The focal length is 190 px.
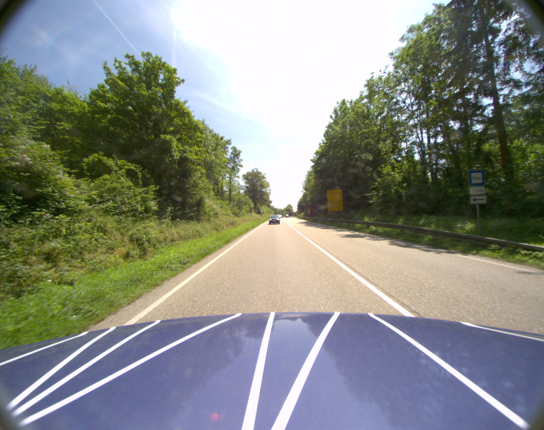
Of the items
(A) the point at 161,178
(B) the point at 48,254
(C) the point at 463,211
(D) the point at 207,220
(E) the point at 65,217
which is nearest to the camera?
(B) the point at 48,254

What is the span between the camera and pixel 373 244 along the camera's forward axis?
9.77 metres

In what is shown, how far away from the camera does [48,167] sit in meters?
6.71

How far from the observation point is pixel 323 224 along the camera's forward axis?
27293 mm

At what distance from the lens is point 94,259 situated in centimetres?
659

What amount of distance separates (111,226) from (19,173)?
123 inches

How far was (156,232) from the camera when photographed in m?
10.9

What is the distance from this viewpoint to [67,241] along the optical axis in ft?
19.9

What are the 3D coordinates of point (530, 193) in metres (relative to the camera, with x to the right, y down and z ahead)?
(12.70, -1.17, 9.44)

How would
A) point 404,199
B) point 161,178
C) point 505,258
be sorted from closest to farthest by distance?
point 505,258
point 161,178
point 404,199

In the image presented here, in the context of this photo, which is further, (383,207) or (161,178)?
(383,207)

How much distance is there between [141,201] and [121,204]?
955 millimetres

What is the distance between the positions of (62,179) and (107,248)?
3448 millimetres

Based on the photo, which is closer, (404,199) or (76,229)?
(76,229)

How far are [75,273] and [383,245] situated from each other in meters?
12.1

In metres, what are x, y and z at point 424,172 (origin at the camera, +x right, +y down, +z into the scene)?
(13.19, -3.85, 16.60)

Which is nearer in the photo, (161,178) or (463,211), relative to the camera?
(463,211)

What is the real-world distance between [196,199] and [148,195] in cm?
621

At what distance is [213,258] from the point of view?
7.63 metres

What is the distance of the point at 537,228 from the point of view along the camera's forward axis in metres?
7.73

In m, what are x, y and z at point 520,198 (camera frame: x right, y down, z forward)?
(11.91, -0.90, 9.20)

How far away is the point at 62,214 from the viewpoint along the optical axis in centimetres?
680

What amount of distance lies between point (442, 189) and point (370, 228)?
538 centimetres
